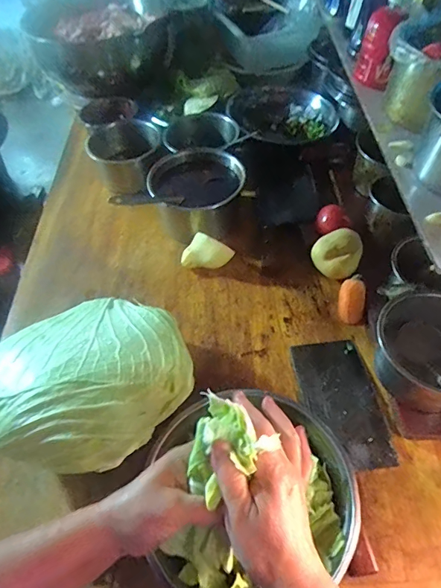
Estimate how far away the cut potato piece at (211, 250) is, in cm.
74.9
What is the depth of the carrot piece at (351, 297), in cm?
68.8
